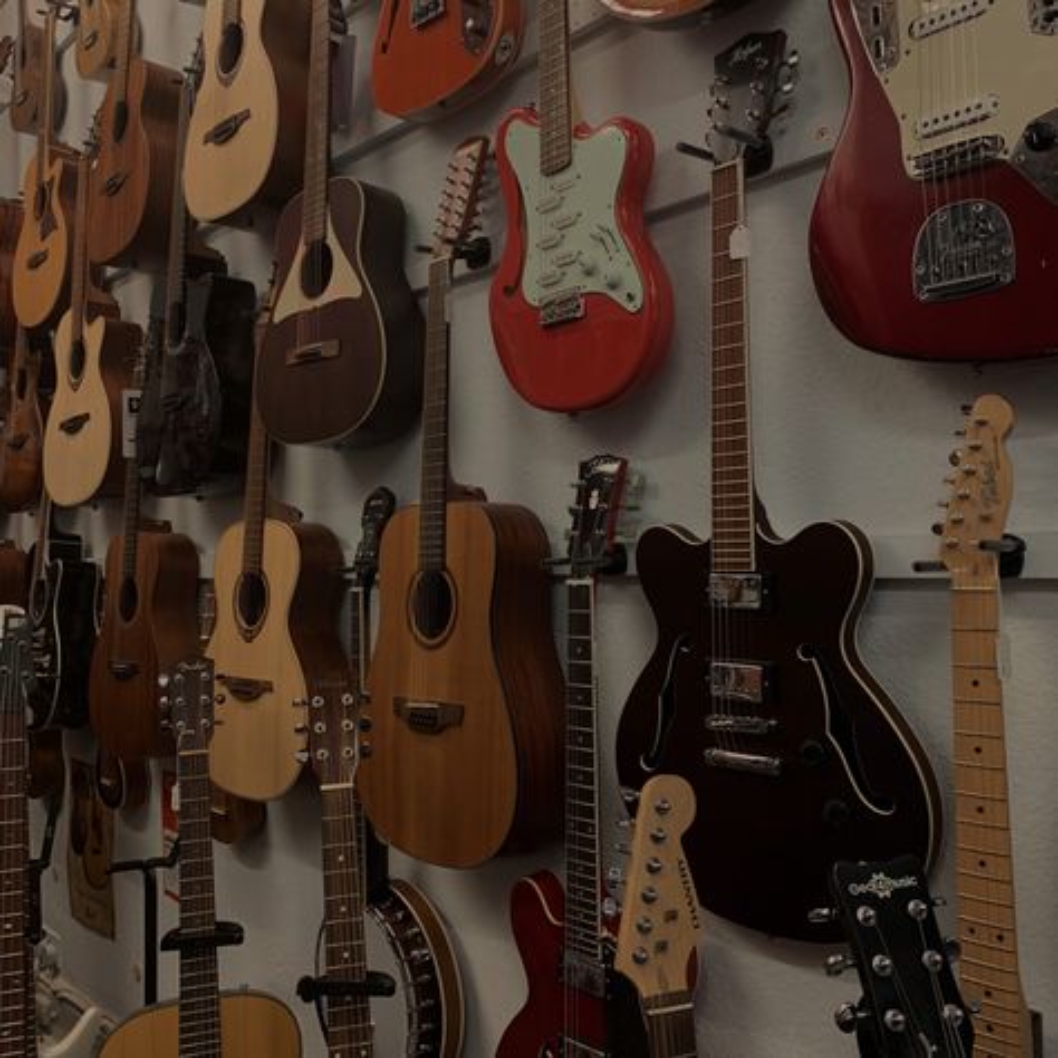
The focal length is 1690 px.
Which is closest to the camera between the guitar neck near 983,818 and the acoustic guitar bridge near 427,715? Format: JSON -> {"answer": "guitar neck"}
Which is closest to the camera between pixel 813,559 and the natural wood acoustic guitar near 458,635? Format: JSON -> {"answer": "pixel 813,559"}
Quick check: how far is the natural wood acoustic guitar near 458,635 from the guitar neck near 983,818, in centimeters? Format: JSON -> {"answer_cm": 83.0}
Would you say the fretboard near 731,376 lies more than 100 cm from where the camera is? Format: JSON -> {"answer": true}
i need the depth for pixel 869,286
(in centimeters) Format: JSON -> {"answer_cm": 193.3}
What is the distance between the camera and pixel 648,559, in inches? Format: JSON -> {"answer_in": 85.0}
